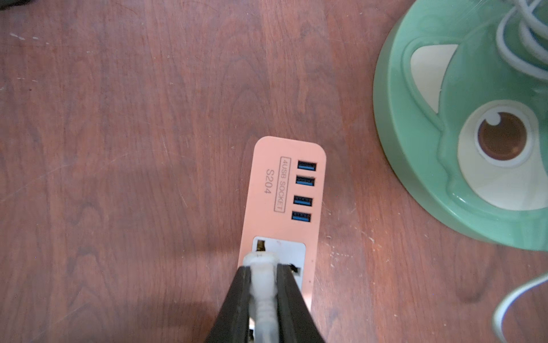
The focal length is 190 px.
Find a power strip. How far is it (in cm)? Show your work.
Pixel: (288, 165)
Endpoints: (244, 217), (319, 226)
Span in the image = √((319 - 244)² + (226 - 217)²) = 76 px
Actual span ≈ 6.2 cm
Distance from the camera = focal length · actual span / span in the image = 190 · 6.2 / 76 = 15.5 cm
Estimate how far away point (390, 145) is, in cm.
15.6
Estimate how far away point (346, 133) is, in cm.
16.8
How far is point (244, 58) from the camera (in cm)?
17.7
